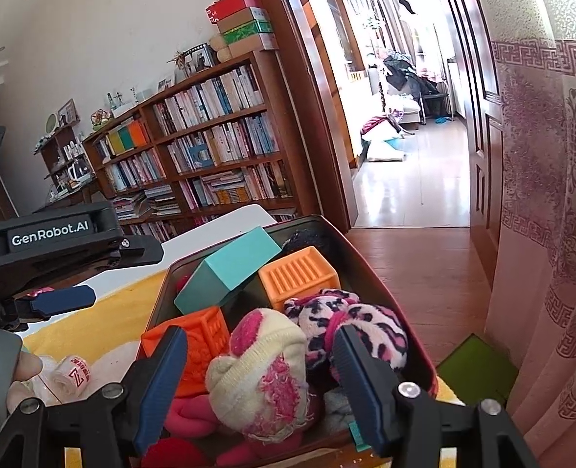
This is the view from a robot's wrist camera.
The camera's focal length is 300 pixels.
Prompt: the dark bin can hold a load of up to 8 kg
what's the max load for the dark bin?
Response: 8 kg

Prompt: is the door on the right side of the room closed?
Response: no, it's open

Prompt: Of the two, point 161,211 and point 166,364, which one is farther back?
Response: Point 161,211

Prompt: I need the actual distance from the spot at 260,375 to point 154,208, not the on-screen one. Round it.
Response: 2.1 m

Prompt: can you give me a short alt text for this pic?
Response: a robot gripper reaches toward a dark bin of soft toys and colorful blocks, with a bookcase and an open doorway behind it.

Prompt: Find the distance between point 409,311 and the camera. Round it.
Response: 1.1 m

Prompt: Say the depth of the spot at 260,375. Round it.
Response: 0.1 m

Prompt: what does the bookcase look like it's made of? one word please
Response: wood

